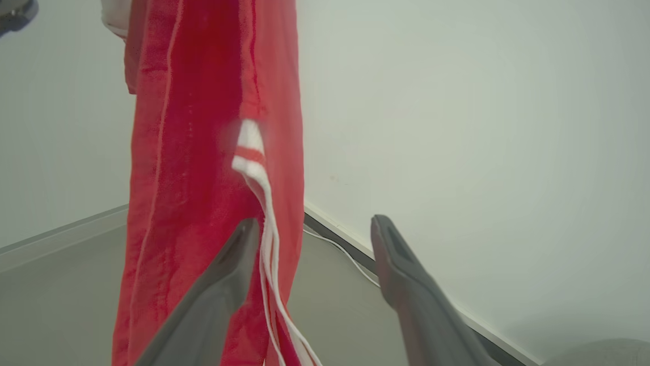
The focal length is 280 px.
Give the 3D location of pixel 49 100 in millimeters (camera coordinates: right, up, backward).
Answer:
(-556, 169, -528)

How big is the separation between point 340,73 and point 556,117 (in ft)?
1.452

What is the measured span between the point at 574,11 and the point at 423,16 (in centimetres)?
22.9

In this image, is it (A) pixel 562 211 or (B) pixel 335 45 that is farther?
(B) pixel 335 45

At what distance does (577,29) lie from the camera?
0.412 meters

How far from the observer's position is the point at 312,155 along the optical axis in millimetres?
849

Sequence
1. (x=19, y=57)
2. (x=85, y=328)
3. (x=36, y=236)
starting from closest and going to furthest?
1. (x=19, y=57)
2. (x=85, y=328)
3. (x=36, y=236)

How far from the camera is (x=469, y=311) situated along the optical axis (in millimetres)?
648

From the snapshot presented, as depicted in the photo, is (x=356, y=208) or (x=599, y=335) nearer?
(x=599, y=335)

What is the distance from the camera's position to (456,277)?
0.651m

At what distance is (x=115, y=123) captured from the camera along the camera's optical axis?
0.634m

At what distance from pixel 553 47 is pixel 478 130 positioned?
0.159 metres

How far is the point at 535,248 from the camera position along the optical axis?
526mm

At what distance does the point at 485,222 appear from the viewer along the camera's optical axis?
574 mm

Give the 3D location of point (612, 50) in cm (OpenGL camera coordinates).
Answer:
(39.6, 18.2, -39.2)

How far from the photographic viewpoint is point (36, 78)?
48.6 centimetres

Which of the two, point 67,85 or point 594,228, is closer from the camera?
point 594,228

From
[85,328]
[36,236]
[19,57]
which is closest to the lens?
[19,57]

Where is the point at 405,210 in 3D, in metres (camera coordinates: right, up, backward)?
(0.196, -0.067, -0.690)

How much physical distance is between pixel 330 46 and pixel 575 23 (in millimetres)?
460

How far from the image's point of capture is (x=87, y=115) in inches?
23.22

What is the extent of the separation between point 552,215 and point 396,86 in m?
0.380

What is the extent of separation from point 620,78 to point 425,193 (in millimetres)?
353
